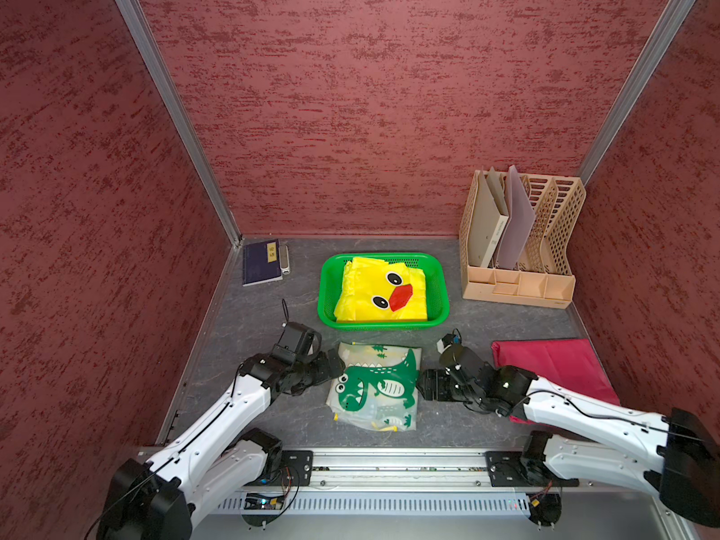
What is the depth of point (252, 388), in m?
0.54
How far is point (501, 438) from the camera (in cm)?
80.3
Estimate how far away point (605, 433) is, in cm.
46.9
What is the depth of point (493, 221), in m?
0.89
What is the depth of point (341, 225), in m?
1.23
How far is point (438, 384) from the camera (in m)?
0.70
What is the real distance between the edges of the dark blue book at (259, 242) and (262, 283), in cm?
17.7
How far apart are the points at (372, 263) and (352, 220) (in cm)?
23.8
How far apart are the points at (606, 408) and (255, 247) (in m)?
1.10
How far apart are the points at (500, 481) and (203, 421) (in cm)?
64.7
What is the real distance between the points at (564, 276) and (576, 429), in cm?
65.4
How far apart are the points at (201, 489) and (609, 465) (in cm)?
64.5
